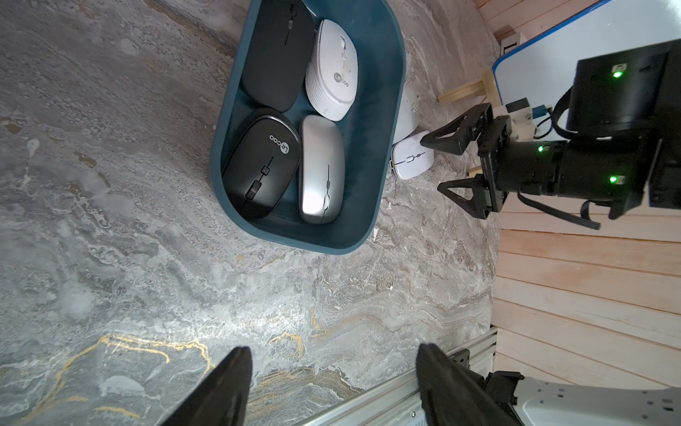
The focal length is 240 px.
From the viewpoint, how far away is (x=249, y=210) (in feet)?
0.691

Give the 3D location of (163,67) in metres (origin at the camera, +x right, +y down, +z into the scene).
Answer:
(-0.132, -0.108, 0.184)

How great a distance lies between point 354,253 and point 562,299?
0.655m

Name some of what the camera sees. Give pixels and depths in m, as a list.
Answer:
- ribbed white mouse (331,70): 0.241 m
- matt black mouse (276,54): 0.214 m
- silver mouse (320,169): 0.247 m
- logo (284,148): 0.214 m

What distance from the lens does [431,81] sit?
412 mm

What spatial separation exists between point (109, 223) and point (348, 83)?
23.8 centimetres

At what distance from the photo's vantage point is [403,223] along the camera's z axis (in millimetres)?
387

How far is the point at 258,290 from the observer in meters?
0.241

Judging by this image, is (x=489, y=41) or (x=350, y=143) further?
(x=489, y=41)

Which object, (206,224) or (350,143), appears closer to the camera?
(206,224)

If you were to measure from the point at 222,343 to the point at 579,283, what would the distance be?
81.1 centimetres

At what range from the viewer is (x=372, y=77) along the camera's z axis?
0.284m

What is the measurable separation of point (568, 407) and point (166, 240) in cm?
54.6

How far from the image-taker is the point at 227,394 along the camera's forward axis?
0.071 m

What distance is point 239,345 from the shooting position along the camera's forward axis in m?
0.233

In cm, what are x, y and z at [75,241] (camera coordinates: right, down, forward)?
(-17.4, 1.5, 16.0)

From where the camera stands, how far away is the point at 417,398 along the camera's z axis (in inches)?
17.44

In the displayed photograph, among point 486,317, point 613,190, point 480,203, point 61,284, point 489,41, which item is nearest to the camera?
point 61,284
